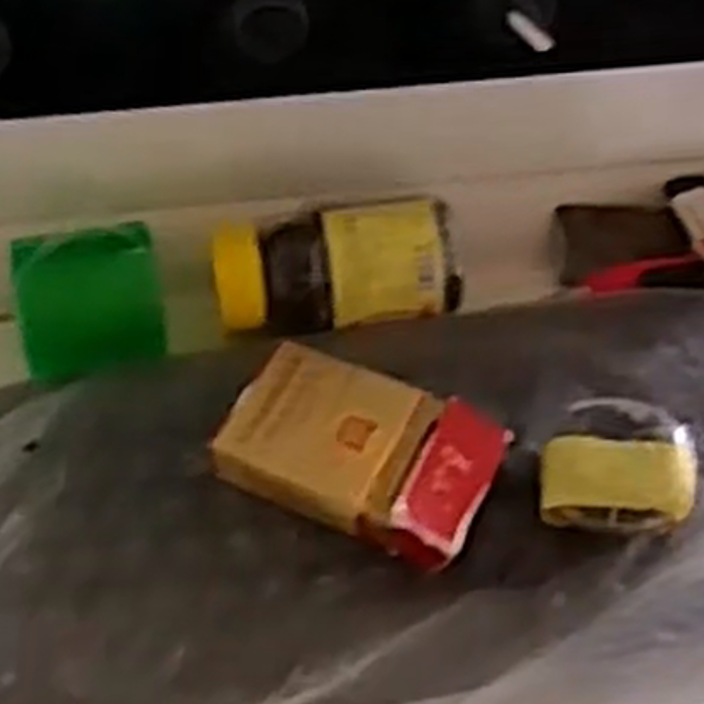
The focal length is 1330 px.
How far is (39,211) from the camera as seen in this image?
600 millimetres

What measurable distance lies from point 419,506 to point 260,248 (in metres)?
0.148

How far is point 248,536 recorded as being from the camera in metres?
0.488

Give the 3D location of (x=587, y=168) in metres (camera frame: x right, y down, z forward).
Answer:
(0.110, -0.086, 0.620)

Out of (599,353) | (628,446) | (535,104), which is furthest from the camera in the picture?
(535,104)

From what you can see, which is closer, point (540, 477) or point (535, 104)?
point (540, 477)

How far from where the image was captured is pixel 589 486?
480 mm

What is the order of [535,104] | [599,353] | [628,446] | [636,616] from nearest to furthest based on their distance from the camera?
[636,616] < [628,446] < [599,353] < [535,104]

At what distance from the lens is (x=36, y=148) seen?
594mm

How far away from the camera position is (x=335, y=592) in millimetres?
473

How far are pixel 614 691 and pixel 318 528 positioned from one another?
0.386 ft

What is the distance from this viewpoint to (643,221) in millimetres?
615

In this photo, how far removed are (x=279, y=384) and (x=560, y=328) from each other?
0.426 feet

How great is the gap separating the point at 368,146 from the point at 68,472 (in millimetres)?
225

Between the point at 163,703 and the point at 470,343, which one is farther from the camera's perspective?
the point at 470,343

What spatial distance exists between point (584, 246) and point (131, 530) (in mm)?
249

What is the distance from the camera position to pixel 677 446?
48.8 cm

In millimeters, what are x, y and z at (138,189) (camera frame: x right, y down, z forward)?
(-100, -76, 616)

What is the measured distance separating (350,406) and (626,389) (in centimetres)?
11.9

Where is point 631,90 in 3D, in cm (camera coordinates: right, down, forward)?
(13.0, -12.1, 61.3)

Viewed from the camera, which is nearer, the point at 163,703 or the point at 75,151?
the point at 163,703

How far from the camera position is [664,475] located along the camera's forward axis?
1.572 feet

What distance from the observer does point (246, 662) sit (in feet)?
1.514
